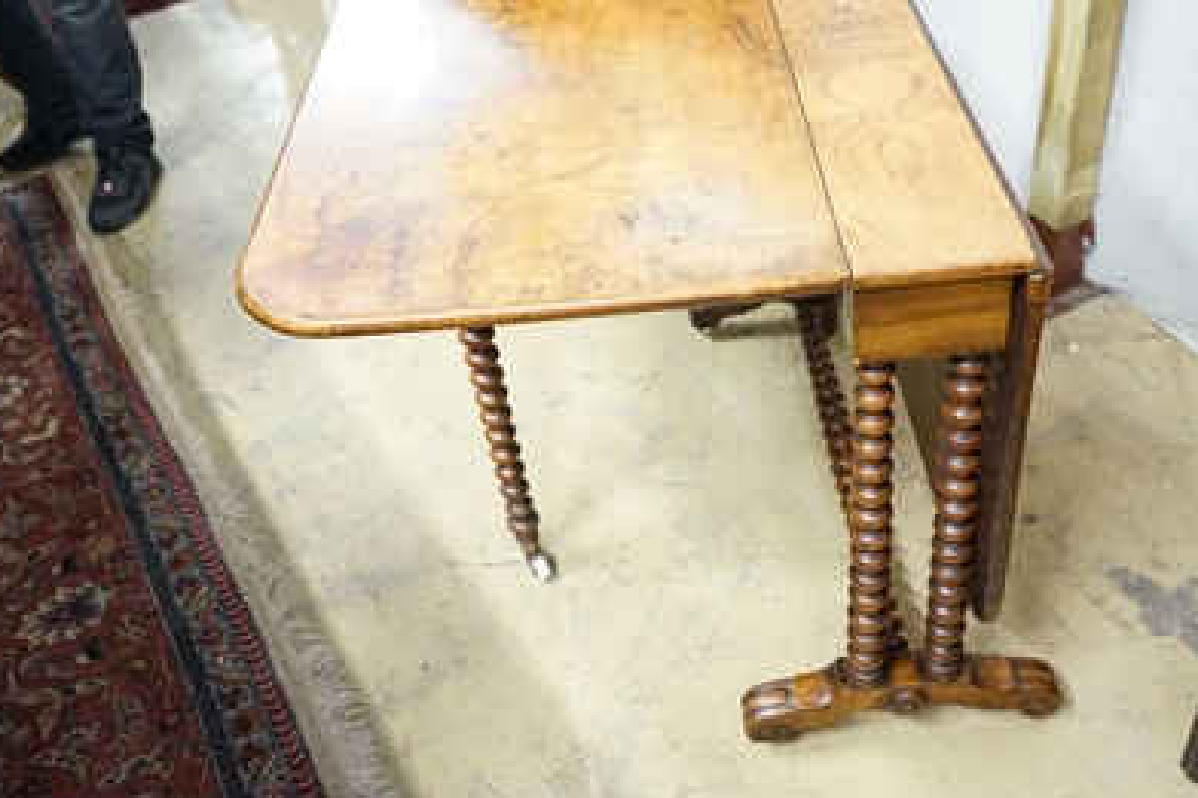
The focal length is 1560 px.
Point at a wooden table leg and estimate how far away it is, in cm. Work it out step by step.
Pixel: (872, 585)
Edge pixels: (884, 710), (951, 359)
Size in pixels = √((951 − 884)² + (710 − 359)²) = 357 px
Real size ≈ 42.7 cm
Distance from the camera = focal length × real size ÷ size in pixels = 1560 × 42.7 ÷ 357 = 186.6 cm
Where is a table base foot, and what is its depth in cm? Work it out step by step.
Pixel: (896, 692)
Edge pixels: (744, 707), (1055, 677)
Size in pixels = √((1055 − 744)² + (707 − 677)²) = 312 px
Real size ≈ 38.0 cm
Distance from the camera = focal length × real size ÷ size in pixels = 1560 × 38.0 ÷ 312 = 190.0 cm
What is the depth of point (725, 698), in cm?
197.7
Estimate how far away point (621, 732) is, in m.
1.949
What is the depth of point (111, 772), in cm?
193.6
